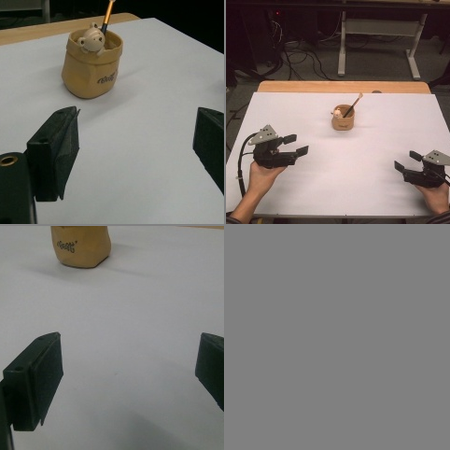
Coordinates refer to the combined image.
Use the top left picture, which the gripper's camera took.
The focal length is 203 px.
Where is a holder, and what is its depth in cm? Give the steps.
Position in the image: (91, 65)
Opposite edges: (65, 59), (118, 68)
Span in the image = sqrt((118 - 65)^2 + (68 - 59)^2) = 54 px
True span ≈ 7.7 cm
Distance = focal length * true span / span in the image = 203 * 7.7 / 54 = 28.9 cm
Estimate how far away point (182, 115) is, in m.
0.324
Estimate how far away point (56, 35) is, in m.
0.427
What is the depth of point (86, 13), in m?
2.413
